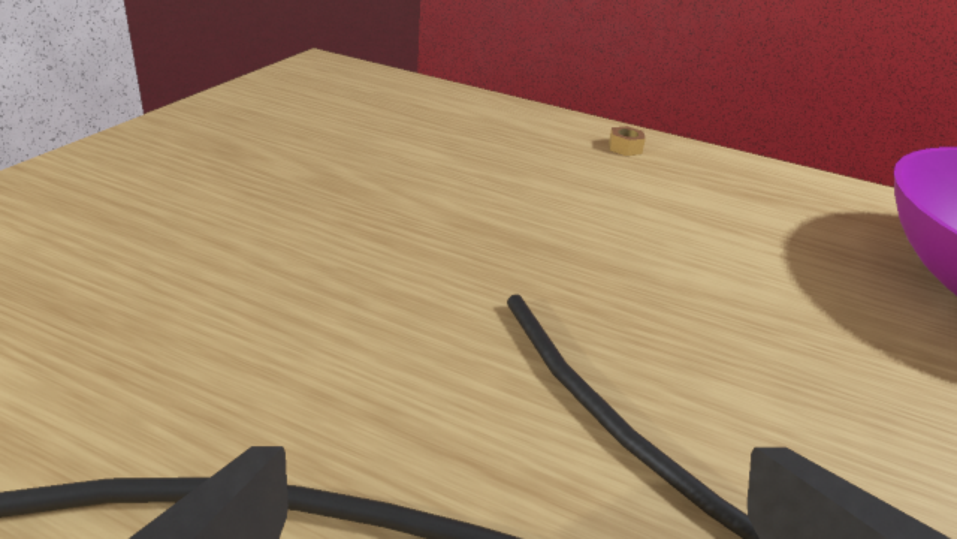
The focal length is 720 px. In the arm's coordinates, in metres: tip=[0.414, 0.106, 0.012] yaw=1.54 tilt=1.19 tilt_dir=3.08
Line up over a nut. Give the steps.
Nut: at (627, 141)
Where the gripper would land, going straight down: below the image
Offset right in the image: about 0.084 m
Offset up in the image: about 0.287 m
Image right, in the arm's axes = (cos(yaw), sin(yaw)) = (cos(1.54), sin(1.54)) = (0.031, 1.000)
Image up, in the arm's axes = (-sin(yaw), cos(yaw)) = (-1.000, 0.031)
Move = offset right * image right + offset up * image up = 0.084 * (0.031, 1.000) + 0.287 * (-1.000, 0.031) = (-0.284, 0.093) m
New position = tip + move = (0.414, 0.106) + (-0.284, 0.093) = (0.130, 0.199) m
Length of the move = sqrt((-0.284)^2 + 0.093^2) = 0.299 m
Lined up before the move (within 0.02 m)? 0.299 >= 0.02, so no
